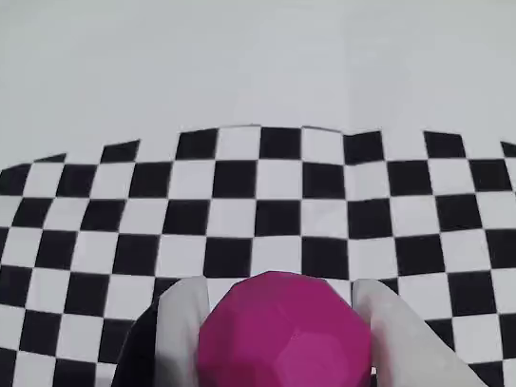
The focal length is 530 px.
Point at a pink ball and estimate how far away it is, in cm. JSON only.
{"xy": [283, 361], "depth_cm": 8.2}
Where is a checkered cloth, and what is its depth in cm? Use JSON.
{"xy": [79, 236], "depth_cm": 21.6}
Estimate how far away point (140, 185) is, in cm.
23.3
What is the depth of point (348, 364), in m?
0.087
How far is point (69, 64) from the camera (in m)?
0.283
